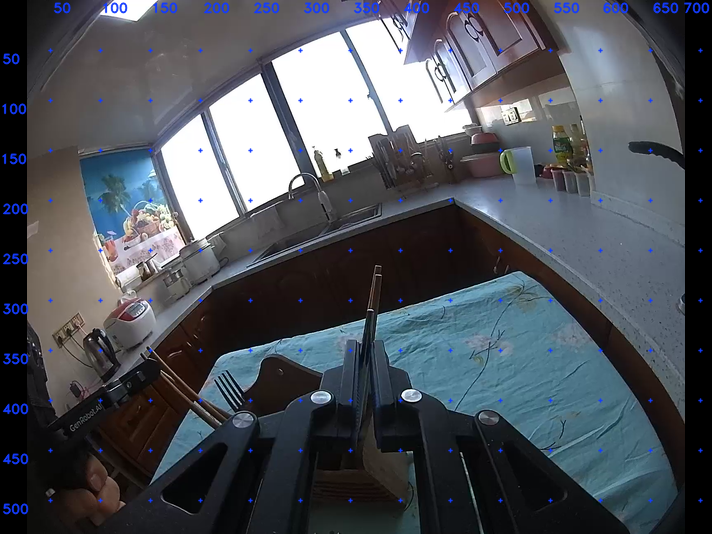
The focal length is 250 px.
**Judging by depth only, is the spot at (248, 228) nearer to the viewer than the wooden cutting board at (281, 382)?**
No

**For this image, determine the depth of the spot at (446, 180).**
1.35 metres

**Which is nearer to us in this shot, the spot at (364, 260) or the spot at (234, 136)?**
The spot at (364, 260)

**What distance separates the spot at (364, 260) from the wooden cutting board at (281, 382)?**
1.02 metres

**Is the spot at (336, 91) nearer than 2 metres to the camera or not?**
Yes

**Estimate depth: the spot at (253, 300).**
1.35 metres

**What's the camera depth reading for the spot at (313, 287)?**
1.28 metres

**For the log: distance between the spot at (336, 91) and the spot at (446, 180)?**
1.04 metres

